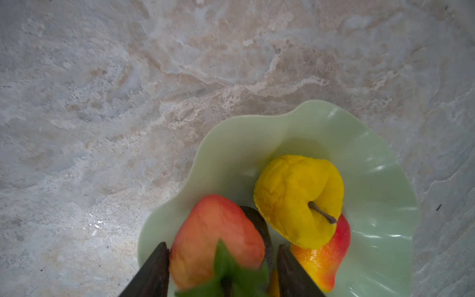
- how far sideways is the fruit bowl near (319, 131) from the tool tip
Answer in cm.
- right 7.1 centimeters
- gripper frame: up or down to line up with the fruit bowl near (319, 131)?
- up
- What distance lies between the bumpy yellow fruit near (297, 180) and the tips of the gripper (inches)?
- approximately 2.6 inches
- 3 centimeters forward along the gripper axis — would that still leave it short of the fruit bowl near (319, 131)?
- yes
